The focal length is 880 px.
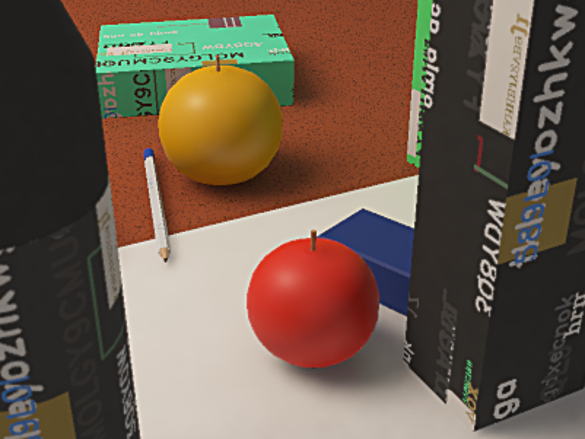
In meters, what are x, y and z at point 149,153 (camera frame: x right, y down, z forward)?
(-0.099, -0.045, 0.601)

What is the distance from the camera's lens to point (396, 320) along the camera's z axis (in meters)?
0.448

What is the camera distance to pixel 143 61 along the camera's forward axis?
2.221 ft

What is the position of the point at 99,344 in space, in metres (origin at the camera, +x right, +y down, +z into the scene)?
(-0.058, 0.038, 0.260)

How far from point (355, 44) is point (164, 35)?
19.0 cm

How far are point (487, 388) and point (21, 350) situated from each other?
0.206 meters

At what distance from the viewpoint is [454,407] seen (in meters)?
0.387

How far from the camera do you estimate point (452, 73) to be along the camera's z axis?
1.090 feet

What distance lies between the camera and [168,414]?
1.267 ft

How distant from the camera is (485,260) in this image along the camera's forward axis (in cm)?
34.2

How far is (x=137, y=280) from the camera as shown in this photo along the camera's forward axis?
47.9 cm

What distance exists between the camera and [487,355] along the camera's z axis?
14.13 inches

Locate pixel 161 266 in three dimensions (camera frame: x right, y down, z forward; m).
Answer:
(-0.074, 0.026, 0.492)

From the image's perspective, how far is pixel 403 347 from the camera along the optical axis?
429 millimetres
